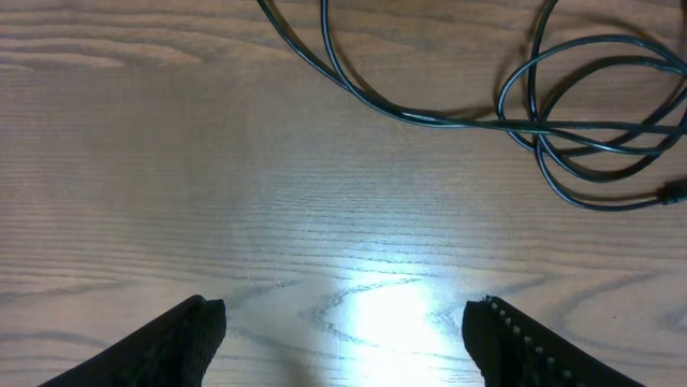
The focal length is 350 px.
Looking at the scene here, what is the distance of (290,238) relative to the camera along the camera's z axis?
29.4cm

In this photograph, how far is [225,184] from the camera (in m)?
0.28

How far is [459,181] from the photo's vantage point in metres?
0.28

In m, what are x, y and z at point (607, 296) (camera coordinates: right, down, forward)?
(0.222, 0.086, 0.293)

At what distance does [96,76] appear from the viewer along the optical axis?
27.1 cm

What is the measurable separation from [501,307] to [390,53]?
217 millimetres

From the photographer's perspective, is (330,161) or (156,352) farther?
(330,161)

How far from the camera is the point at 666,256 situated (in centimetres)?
28.4

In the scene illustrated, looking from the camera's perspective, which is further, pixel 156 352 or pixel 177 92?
pixel 177 92

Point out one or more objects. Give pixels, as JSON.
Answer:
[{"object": "cables", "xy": [560, 125]}]

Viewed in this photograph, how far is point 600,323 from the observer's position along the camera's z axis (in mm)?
299

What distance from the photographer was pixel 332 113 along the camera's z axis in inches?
10.62

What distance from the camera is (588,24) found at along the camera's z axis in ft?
0.81

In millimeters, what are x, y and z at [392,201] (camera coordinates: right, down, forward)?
(37, 6, 283)

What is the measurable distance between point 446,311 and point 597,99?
0.20 meters

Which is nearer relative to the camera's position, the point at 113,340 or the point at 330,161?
the point at 330,161

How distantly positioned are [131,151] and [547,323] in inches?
15.00

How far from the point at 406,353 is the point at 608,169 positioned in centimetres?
22.6
